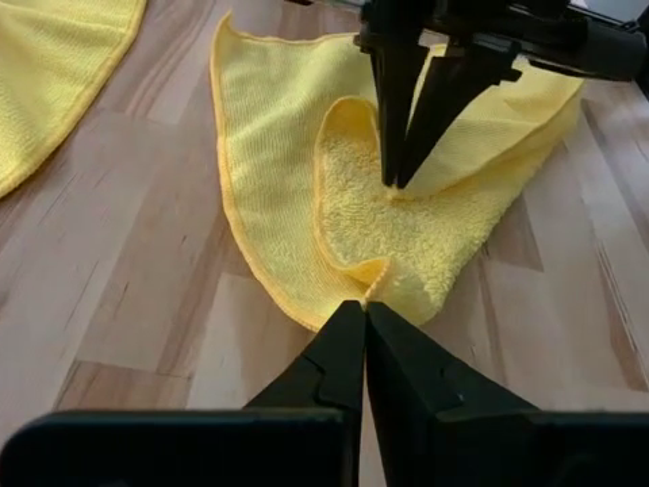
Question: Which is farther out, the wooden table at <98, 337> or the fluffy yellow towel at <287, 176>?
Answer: The fluffy yellow towel.

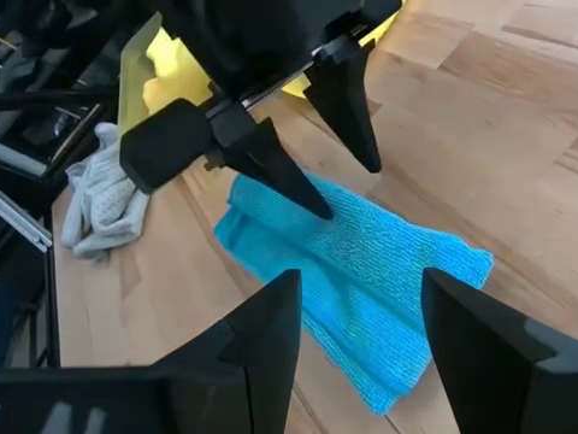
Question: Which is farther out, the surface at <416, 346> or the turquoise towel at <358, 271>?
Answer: The turquoise towel at <358, 271>.

